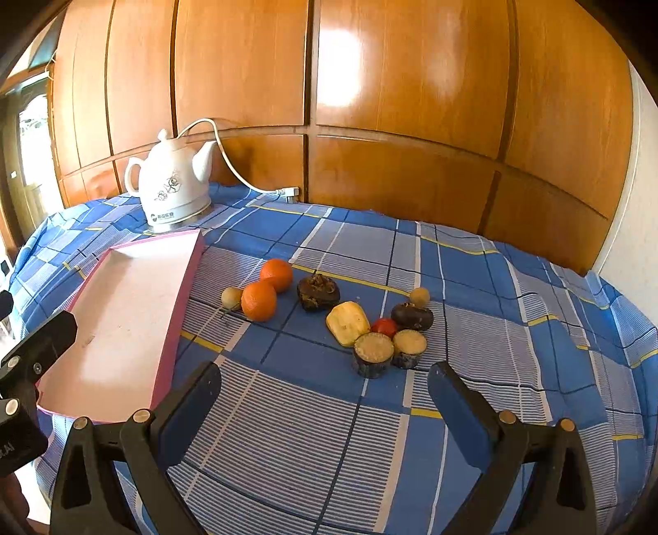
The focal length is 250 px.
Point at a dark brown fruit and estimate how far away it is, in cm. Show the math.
Pixel: (318, 292)
Endpoints: (298, 294), (338, 289)
Span in the image = √((338 - 298)² + (294 - 289)²) = 40 px
Physical span ≈ 4.6 cm
Depth = focal length · physical span / span in the image = 250 · 4.6 / 40 = 28.8 cm
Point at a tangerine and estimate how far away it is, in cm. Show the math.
Pixel: (259, 296)
Endpoints: (258, 281), (258, 321)
Span in the image = 321 - 281 = 40 px
Physical span ≈ 4.1 cm
Depth = focal length · physical span / span in the image = 250 · 4.1 / 40 = 25.6 cm
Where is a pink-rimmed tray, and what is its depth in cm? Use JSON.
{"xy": [128, 307], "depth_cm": 25.5}
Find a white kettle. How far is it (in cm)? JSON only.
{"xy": [174, 173], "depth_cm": 36.8}
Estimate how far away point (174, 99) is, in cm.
43.6
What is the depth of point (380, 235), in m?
0.416
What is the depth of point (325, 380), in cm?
21.4
